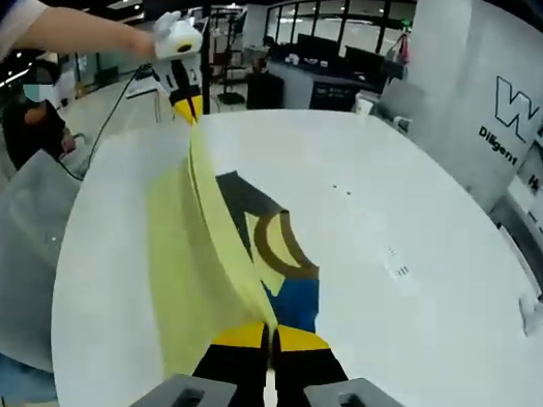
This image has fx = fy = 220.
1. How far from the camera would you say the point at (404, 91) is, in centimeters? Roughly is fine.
Its depth is about 178 cm.
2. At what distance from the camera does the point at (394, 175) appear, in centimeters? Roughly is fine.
Depth: 55 cm.
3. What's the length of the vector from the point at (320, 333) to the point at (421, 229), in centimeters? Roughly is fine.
Around 33 cm, point to point.
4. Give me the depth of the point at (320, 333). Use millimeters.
About 239 mm from the camera.
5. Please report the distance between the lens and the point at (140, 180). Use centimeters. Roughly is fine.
Looks like 42 cm.
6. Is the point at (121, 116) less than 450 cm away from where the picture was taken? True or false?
true
